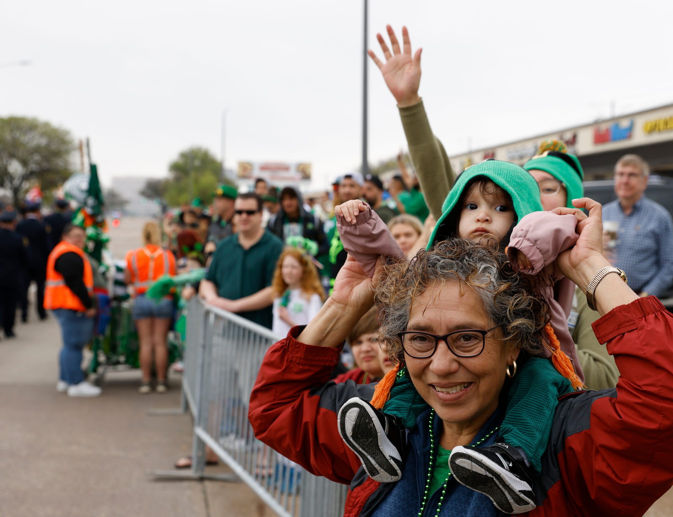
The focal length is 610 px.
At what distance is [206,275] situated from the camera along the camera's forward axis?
553cm

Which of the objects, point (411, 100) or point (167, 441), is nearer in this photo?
point (411, 100)

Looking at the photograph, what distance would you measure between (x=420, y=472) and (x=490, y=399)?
26cm

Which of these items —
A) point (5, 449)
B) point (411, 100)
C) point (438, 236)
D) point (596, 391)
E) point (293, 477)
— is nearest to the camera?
point (596, 391)

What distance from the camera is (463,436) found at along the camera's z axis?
5.23 feet

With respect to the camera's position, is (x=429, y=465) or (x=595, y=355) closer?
(x=429, y=465)

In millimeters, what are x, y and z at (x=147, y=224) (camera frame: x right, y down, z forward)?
(-2414, -437, 7852)

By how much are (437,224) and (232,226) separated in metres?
6.09

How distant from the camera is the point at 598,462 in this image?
1.32 meters

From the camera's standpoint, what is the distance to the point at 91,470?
5.21 metres

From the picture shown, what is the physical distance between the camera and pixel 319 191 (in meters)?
26.7

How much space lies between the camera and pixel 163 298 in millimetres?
7535

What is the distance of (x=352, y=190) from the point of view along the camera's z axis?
5.14 metres

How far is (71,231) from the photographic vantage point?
7258 millimetres

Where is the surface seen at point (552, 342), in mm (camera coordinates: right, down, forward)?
(560, 219, 1596)

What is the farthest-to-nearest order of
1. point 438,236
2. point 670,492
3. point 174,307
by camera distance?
point 174,307 > point 670,492 > point 438,236

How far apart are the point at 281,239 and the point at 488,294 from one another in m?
4.85

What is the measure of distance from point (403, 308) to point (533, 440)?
0.44 metres

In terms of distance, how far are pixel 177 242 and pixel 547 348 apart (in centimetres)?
796

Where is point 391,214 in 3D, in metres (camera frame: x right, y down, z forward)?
(0.44, -0.35, 4.94)

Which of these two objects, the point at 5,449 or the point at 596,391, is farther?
the point at 5,449

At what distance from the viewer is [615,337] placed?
1344 mm

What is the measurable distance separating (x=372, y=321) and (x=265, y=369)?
1383 millimetres
